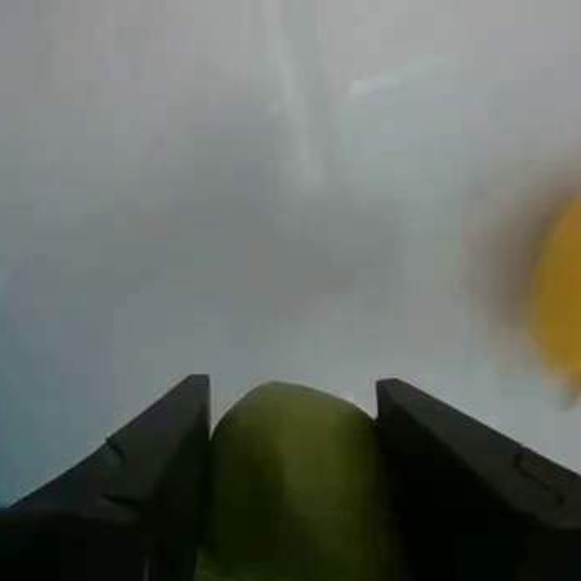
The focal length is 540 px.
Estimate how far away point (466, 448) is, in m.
0.07
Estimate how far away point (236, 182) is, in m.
0.17
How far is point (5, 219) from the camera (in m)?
0.17
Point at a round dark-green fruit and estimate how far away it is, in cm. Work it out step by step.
Pixel: (287, 476)
Opposite edges: (211, 491), (386, 491)
Size in the image = 386 − 211 = 175 px
Actual size ≈ 2.9 cm
Depth = focal length × actual size ÷ size in the image = 540 × 2.9 ÷ 175 = 8.9 cm
